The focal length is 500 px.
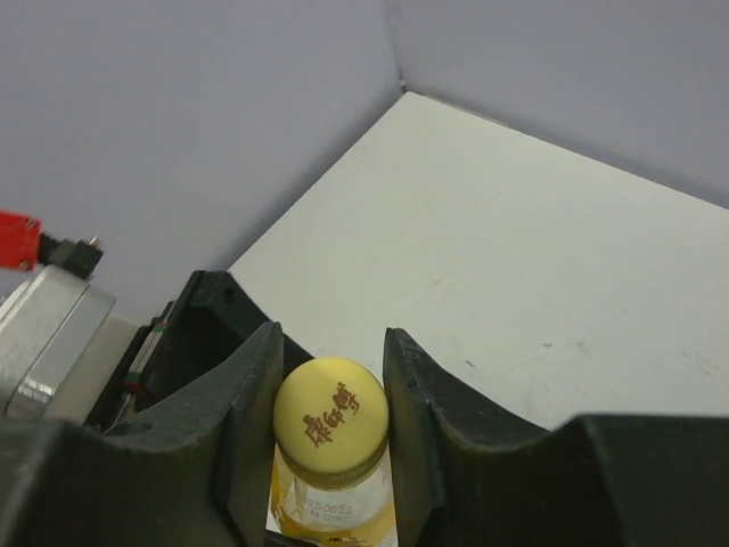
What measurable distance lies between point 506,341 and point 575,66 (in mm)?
357

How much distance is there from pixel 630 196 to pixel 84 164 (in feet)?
2.25

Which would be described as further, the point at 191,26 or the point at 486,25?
the point at 486,25

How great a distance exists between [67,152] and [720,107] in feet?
2.36

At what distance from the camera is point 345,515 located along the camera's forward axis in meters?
0.15

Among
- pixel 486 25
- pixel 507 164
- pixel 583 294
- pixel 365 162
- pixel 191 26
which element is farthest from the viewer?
pixel 365 162

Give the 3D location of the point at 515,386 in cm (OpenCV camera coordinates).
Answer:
(17.3, 13.1, 57.8)

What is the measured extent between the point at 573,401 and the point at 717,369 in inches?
5.92

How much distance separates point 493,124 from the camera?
0.80m

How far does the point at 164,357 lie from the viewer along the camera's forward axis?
0.19 metres

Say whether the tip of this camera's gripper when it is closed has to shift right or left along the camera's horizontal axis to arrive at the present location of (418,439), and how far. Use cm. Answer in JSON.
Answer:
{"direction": "right", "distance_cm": 1.9}

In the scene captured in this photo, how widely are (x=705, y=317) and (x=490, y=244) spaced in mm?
259

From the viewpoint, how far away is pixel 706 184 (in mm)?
636

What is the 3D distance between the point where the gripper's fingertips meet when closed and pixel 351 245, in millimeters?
598

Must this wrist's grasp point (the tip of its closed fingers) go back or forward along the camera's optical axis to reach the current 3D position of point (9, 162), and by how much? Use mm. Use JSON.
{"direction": "forward", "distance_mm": 344}

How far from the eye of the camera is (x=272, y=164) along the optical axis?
0.76m

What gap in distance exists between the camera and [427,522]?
0.08 metres

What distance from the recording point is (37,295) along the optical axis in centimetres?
14.1

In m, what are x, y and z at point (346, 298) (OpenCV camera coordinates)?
(-0.026, 0.034, 0.697)

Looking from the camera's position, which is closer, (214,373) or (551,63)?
(214,373)

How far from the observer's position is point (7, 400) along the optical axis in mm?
129

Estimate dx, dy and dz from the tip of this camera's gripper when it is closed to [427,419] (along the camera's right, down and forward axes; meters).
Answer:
(0.020, 0.006, -0.067)

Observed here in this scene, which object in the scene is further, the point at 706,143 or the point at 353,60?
the point at 353,60

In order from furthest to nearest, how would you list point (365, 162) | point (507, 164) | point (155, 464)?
point (365, 162) > point (507, 164) > point (155, 464)

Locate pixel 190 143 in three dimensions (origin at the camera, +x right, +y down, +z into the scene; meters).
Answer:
(-0.229, -0.172, 0.640)

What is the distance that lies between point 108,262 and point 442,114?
0.57m

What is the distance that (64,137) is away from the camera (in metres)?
0.52
